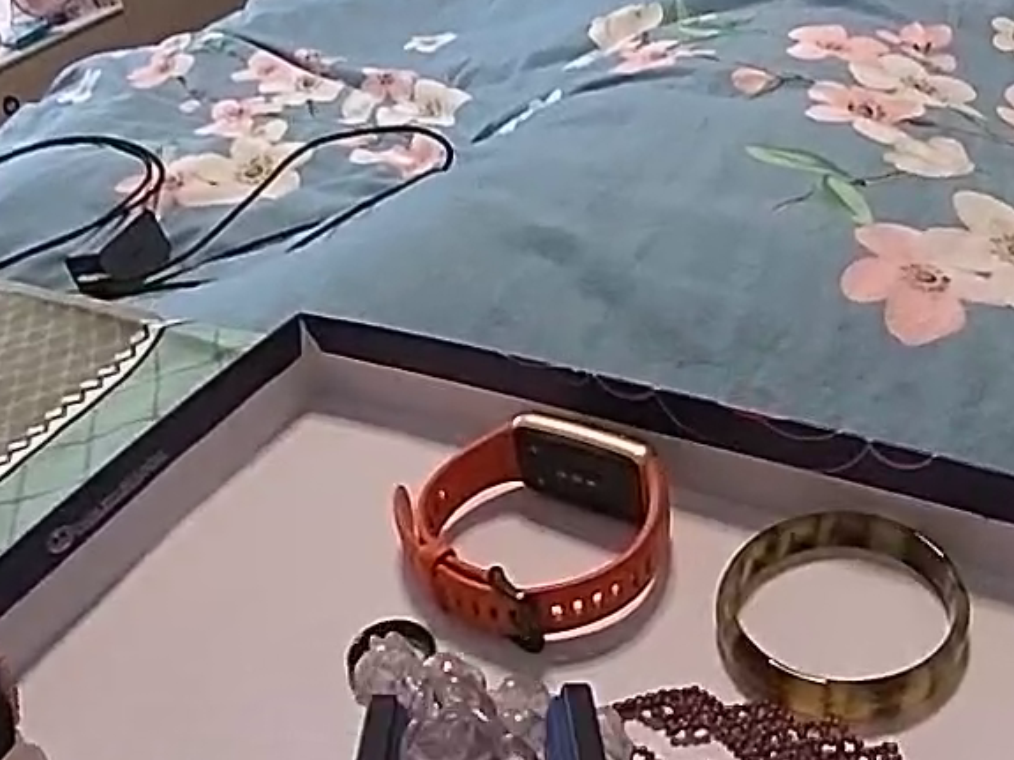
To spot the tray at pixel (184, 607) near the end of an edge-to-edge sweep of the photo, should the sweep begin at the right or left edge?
right
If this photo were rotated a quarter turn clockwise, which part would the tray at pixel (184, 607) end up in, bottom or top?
top
